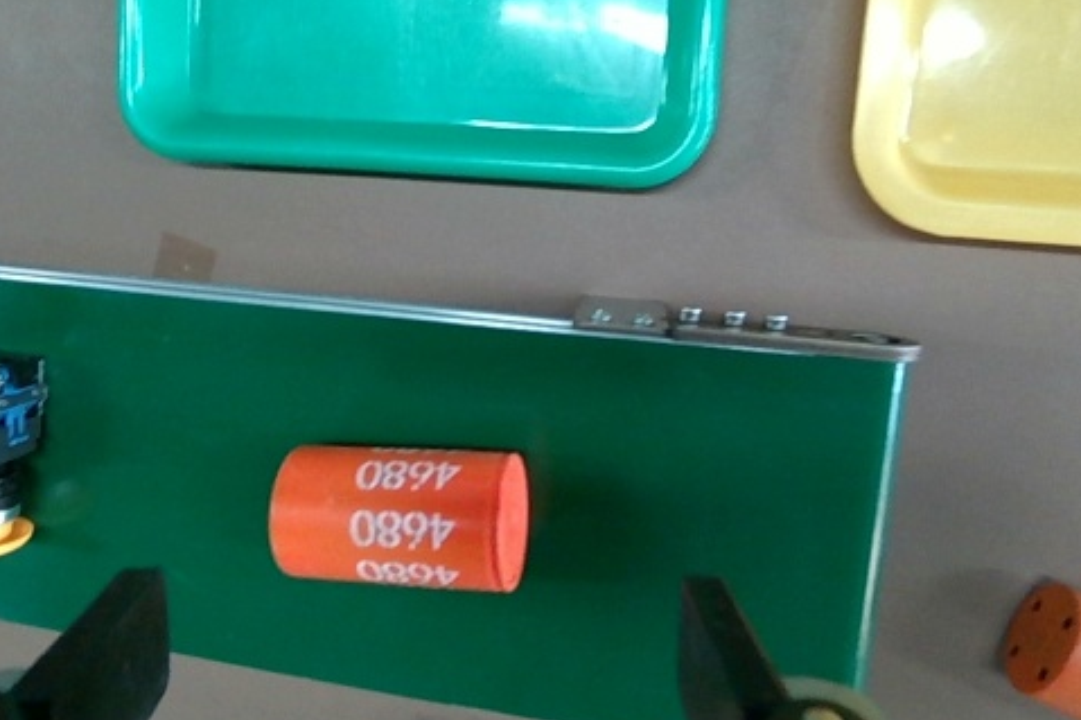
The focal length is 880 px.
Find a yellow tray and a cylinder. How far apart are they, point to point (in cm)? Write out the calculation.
Yellow tray: pixel (1032, 111), depth ≈ 32.6 cm
Cylinder: pixel (409, 517), depth ≈ 28.4 cm
Offset across the image ≈ 27.0 cm
Depth offset = 32.6 - 28.4 = 4.2 cm
Straight-line distance = √(offset across the image² + depth offset²) = √(27.0² + 4.2²) = 27.3 cm
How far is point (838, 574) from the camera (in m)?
0.299
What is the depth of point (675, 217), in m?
0.359
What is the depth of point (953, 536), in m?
0.353
